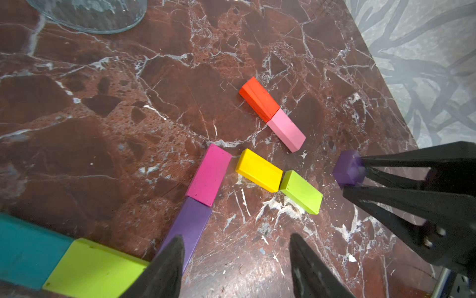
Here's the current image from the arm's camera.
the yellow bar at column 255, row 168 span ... 6.1 cm
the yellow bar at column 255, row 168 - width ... 3.2 cm
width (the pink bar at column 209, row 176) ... 2.9 cm
